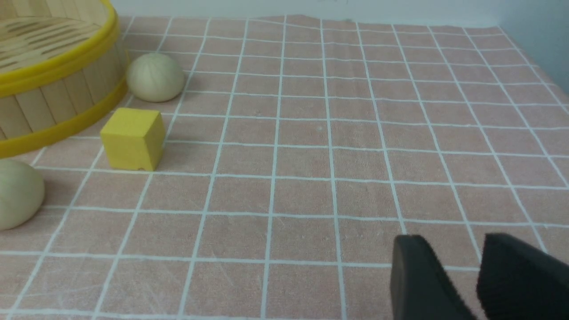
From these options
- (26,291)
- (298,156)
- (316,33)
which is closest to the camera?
(26,291)

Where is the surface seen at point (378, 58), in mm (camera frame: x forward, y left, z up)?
(484, -111, 126)

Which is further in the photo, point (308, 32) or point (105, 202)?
point (308, 32)

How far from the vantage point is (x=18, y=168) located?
0.935 feet

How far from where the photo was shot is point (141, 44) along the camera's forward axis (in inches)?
19.66

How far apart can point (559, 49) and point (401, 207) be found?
47.7cm

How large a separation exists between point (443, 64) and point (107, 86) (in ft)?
1.209

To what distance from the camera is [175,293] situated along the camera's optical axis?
249mm

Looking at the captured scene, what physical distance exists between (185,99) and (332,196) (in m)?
0.192

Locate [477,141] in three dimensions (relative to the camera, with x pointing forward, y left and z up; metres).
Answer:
(0.368, -0.175, 0.021)

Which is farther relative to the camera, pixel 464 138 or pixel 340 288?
pixel 464 138

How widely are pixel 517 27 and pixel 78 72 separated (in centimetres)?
57.1

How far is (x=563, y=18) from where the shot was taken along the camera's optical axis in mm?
567

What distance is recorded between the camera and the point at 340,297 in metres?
0.249

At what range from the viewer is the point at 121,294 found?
248 mm

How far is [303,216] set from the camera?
29.7cm

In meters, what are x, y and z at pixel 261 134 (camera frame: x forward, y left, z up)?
(0.369, 0.022, 0.027)

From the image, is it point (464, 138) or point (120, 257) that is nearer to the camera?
point (120, 257)

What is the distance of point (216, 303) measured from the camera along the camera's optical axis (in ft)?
0.801

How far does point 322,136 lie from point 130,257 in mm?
190

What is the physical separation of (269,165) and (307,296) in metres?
0.123

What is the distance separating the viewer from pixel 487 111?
404 mm

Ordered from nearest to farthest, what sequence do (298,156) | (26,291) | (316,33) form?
(26,291) → (298,156) → (316,33)
